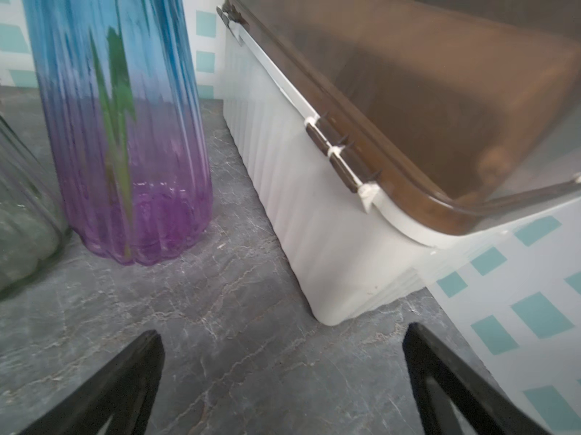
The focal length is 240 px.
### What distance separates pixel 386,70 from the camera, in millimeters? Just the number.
127

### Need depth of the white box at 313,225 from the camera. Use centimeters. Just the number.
17.7

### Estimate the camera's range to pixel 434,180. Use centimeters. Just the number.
11.0

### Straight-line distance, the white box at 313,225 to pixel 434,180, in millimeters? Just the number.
84

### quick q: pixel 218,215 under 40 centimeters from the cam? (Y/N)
Y

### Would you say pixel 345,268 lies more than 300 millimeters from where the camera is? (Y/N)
N

